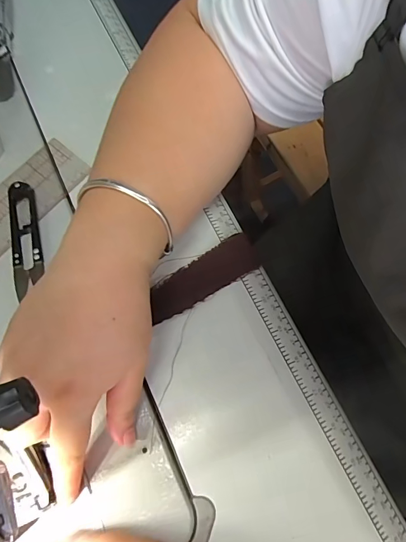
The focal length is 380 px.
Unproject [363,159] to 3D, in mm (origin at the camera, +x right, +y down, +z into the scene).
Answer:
(93, -64, 217)

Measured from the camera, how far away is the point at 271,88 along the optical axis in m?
0.282

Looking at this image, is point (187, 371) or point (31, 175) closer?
point (187, 371)

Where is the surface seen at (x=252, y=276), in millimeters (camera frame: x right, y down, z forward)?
(40, 5, 298)

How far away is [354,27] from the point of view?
20.6cm

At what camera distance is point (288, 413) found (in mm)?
255

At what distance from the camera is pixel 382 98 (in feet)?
0.663

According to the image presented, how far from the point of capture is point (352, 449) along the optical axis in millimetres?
252

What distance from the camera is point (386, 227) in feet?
0.711

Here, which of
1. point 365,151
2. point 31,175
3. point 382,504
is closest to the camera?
point 365,151

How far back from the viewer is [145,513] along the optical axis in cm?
24.7

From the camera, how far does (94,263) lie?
0.223m

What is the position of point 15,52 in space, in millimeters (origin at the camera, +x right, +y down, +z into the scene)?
(-174, -204, 385)

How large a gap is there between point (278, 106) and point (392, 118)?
0.112 metres

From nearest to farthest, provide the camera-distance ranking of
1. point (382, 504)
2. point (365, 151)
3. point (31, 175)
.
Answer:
point (365, 151) < point (382, 504) < point (31, 175)

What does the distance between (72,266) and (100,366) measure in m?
0.059

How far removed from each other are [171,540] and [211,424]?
73 mm

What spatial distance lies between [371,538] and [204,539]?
0.339ft

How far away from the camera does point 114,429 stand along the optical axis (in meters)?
0.246

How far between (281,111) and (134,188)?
0.450ft

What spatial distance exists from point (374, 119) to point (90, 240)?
0.568 feet

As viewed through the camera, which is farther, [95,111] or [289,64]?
[95,111]

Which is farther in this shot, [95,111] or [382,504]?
[95,111]
